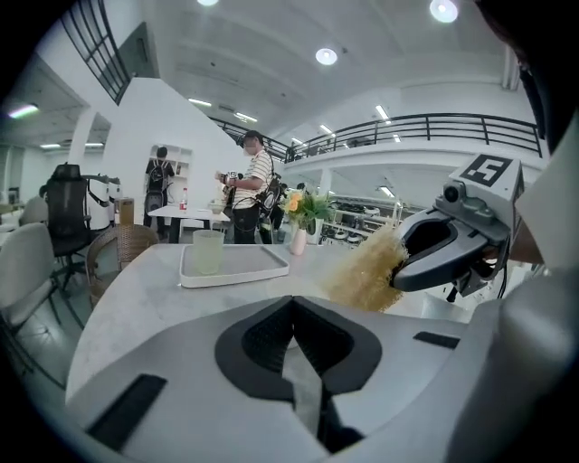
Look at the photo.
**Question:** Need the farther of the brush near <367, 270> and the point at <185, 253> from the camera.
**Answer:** the point at <185, 253>

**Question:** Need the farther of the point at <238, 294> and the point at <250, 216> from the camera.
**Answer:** the point at <250, 216>

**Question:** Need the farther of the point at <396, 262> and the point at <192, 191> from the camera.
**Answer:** the point at <192, 191>

